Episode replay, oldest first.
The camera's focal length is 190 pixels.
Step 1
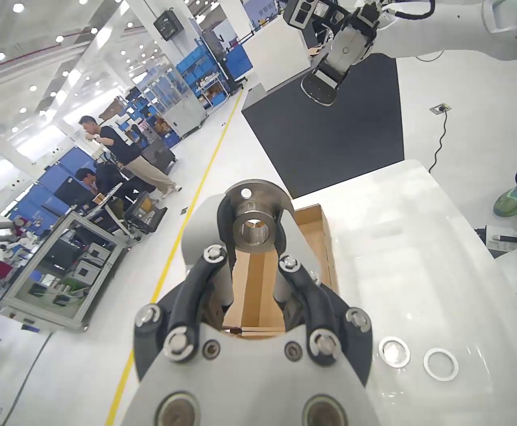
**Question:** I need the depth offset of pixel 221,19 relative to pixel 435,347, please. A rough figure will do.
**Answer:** Just about 510 centimetres.

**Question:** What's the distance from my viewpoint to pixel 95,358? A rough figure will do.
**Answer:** I'd estimate 182 centimetres.

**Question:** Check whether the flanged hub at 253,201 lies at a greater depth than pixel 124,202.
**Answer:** No.

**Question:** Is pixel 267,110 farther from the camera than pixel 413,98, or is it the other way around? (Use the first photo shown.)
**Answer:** It would be pixel 413,98.

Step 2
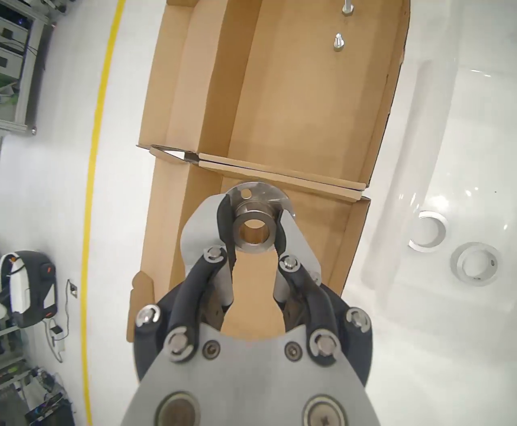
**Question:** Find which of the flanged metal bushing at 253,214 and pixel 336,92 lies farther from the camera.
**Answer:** Pixel 336,92, by depth.

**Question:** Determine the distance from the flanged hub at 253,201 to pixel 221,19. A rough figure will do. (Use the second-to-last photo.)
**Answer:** It comes to 792 centimetres.

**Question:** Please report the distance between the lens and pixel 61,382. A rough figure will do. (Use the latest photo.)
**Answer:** It's about 204 centimetres away.

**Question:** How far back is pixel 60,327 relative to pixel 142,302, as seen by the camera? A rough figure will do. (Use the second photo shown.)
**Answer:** I'd say 151 centimetres.

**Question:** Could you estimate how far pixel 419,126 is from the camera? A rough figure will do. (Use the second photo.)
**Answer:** I'd estimate 22 centimetres.

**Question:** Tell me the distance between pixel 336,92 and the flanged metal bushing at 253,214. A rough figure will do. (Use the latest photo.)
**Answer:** About 24 centimetres apart.

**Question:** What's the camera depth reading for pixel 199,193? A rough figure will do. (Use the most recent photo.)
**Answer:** 30 centimetres from the camera.

